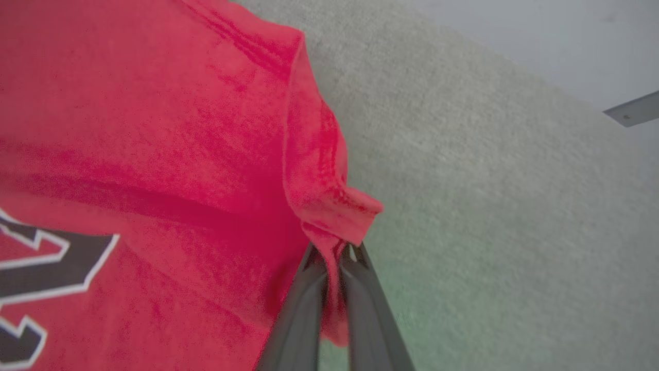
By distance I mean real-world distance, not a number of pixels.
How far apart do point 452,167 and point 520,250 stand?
0.068m

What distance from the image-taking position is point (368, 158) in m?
0.154

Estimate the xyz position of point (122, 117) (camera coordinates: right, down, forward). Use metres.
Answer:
(-0.118, -0.038, 0.143)

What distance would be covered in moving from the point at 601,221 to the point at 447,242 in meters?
0.125

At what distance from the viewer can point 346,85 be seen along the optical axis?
16.3cm

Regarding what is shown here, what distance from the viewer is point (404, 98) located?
16.6 centimetres

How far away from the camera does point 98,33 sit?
0.143 m

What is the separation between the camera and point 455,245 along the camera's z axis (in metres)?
0.152

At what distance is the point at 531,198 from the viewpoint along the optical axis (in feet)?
0.539

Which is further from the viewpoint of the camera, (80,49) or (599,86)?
(599,86)

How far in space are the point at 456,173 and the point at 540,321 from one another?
0.354 ft

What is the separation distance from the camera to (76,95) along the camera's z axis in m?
0.139

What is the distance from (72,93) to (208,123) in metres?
0.079

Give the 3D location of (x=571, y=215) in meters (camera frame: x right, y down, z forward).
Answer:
(0.167, 0.022, 0.168)

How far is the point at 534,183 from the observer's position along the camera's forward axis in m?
0.166

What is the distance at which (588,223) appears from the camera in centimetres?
17.0

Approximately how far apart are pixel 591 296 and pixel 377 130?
18.5 cm

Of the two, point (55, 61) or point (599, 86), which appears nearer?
point (55, 61)

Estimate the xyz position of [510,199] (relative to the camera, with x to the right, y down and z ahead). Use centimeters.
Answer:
(11.9, 1.0, 16.2)

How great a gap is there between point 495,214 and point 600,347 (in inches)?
4.84

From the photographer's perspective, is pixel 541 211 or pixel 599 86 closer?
pixel 541 211
